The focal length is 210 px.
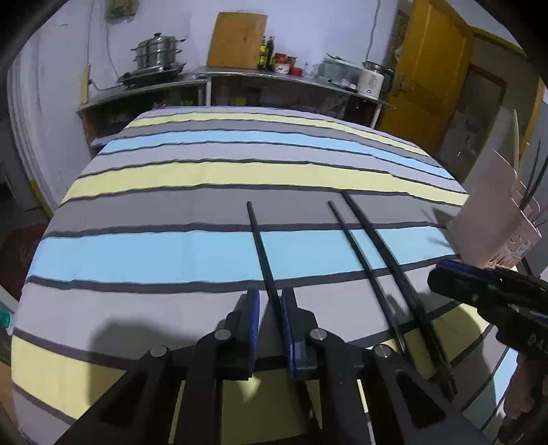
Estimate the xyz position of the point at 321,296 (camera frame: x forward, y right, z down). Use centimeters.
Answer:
(13.6, 3.4, 3.9)

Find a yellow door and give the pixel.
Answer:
[427,79]

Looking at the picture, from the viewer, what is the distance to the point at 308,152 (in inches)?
10.57

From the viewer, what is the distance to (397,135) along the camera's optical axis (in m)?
1.249

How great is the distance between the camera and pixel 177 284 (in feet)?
0.411

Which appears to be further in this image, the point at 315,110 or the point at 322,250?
the point at 315,110

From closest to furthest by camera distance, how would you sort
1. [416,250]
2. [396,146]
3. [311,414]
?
[311,414] < [416,250] < [396,146]

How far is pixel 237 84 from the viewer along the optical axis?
1.034 meters

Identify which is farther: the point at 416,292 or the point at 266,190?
the point at 266,190

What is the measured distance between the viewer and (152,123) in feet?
0.962

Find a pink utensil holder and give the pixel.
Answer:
(493, 219)

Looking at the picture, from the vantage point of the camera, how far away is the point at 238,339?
7.8 centimetres

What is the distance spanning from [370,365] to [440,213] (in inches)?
11.52

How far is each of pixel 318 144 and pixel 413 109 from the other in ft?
4.880

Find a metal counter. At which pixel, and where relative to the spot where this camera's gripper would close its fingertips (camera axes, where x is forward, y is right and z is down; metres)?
(273,75), offset (0.702, 0.011, -0.868)

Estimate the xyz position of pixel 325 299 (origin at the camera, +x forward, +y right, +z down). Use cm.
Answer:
(13.5, 3.7, 4.1)

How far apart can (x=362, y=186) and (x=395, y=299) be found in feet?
0.476

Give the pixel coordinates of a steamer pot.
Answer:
(158,56)

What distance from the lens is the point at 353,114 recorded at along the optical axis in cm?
131.1

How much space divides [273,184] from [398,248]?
14.0 cm

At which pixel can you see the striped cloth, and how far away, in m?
[205, 178], 0.199 m

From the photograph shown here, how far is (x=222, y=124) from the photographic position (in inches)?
11.93
